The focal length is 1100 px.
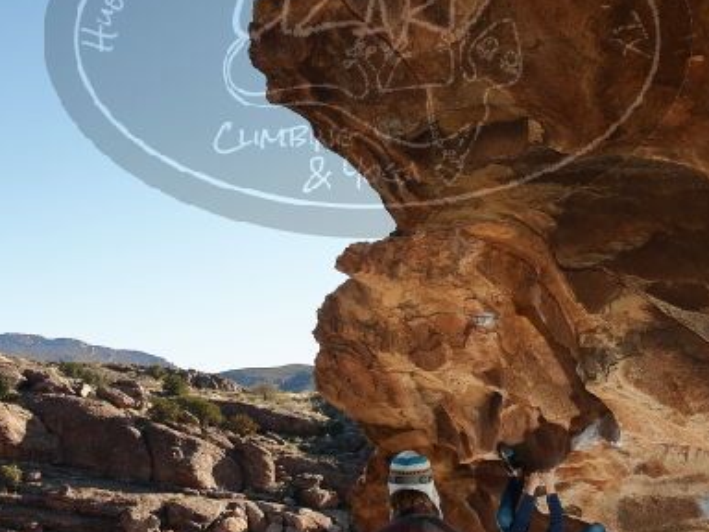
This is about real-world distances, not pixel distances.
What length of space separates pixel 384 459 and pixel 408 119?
3401mm

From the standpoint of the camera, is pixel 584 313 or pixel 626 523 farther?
pixel 626 523

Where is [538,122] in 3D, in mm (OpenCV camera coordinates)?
(1017, -792, 6038)

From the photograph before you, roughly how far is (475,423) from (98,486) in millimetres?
21487

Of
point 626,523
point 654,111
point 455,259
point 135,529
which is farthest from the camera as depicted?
point 135,529

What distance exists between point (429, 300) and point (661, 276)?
5.75ft

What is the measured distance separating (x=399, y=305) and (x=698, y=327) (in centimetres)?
208

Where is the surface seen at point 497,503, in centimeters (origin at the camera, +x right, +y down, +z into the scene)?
(110, 182, 847)

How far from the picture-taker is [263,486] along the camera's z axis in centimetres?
3027

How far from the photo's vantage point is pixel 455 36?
19.2 ft

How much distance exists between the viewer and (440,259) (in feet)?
22.4

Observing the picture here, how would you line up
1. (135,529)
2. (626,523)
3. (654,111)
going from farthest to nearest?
(135,529), (626,523), (654,111)

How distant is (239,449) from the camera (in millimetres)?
31222

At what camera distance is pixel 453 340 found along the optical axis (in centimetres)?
742

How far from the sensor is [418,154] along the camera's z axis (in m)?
6.65

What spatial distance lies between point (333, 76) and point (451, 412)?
2.96 m

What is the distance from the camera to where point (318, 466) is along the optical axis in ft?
104

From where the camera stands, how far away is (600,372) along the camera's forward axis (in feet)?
21.3

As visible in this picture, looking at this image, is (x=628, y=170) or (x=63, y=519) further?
(x=63, y=519)

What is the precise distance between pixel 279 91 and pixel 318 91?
249mm

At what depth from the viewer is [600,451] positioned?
7519mm

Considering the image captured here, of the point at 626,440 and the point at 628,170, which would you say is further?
the point at 626,440

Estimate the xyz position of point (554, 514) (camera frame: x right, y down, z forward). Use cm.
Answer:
(133, 165, 732)
